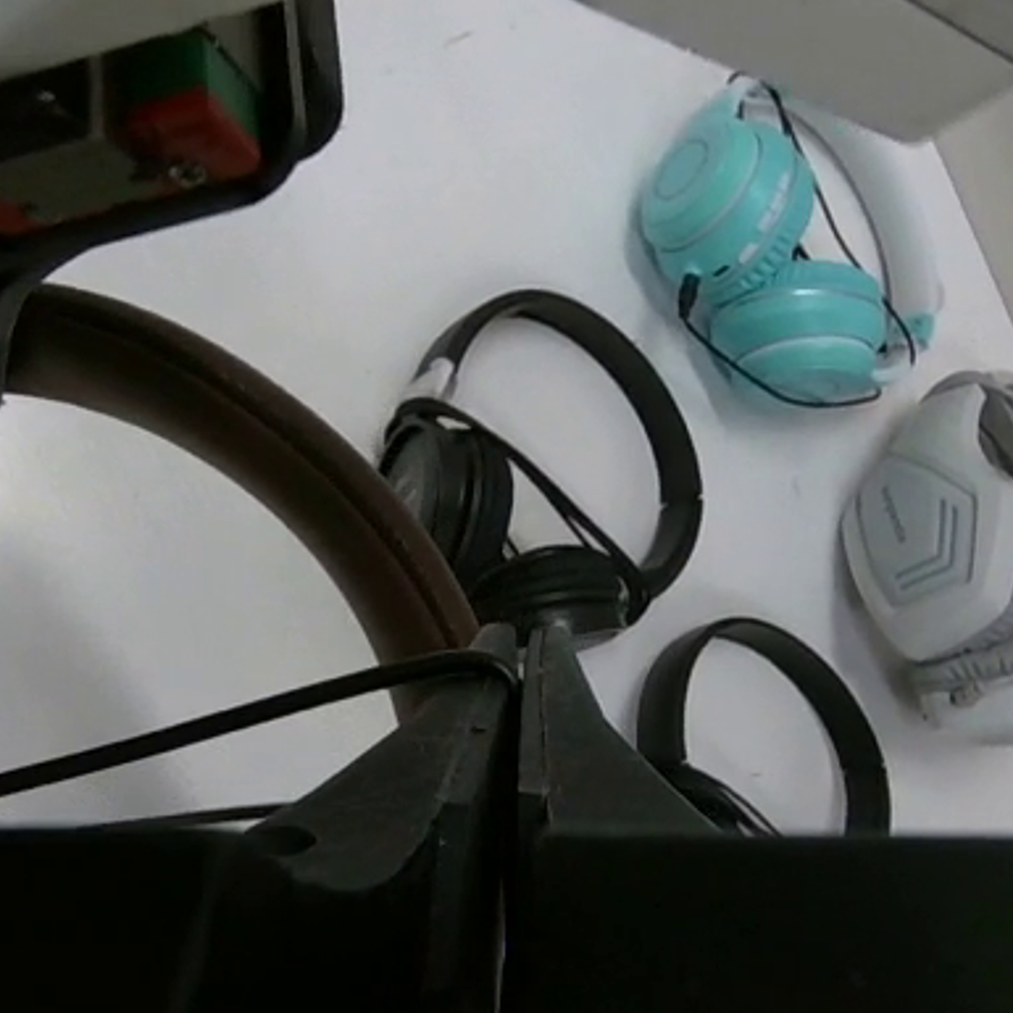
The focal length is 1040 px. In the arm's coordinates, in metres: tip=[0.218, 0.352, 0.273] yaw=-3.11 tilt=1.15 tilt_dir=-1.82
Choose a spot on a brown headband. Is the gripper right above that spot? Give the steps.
Brown headband: at (93, 351)
Going straight down, the gripper lands at: (167, 688)
Error right in the image ≈ -0.057 m
Error up in the image ≈ 0.042 m
Image right, in the arm's axes = (cos(yaw), sin(yaw)) = (cos(-3.11), sin(-3.11)) = (-1.000, -0.032)
Image up, in the arm's axes = (-sin(yaw), cos(yaw)) = (0.032, -1.000)
Move = error right × image right + error up × image up = -0.057 × (-1.000, -0.032) + 0.042 × (0.032, -1.000) = (0.058, -0.040) m
Target = tip + move = (0.218, 0.352) + (0.058, -0.040) = (0.276, 0.312) m
Length of the move = √(0.058² + (-0.040)²) = 0.070 m
Lined up (within 0.02 m)? 0.070 ≥ 0.02, so no
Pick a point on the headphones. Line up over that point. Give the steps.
Headphones: at (448, 467)
Going straight down, the gripper lands at: (167, 688)
Error right in the image ≈ 0.080 m
Error up in the image ≈ 0.079 m
Image right, in the arm's axes = (cos(yaw), sin(yaw)) = (cos(-3.11), sin(-3.11)) = (-1.000, -0.032)
Image up, in the arm's axes = (-sin(yaw), cos(yaw)) = (0.032, -1.000)
Move = error right × image right + error up × image up = 0.080 × (-1.000, -0.032) + 0.079 × (0.032, -1.000) = (-0.077, -0.082) m
Target = tip + move = (0.218, 0.352) + (-0.077, -0.082) = (0.141, 0.270) m
Length of the move = √((-0.077)² + (-0.082)²) = 0.112 m
Lined up already (within 0.02 m)? 0.112 ≥ 0.02, so no
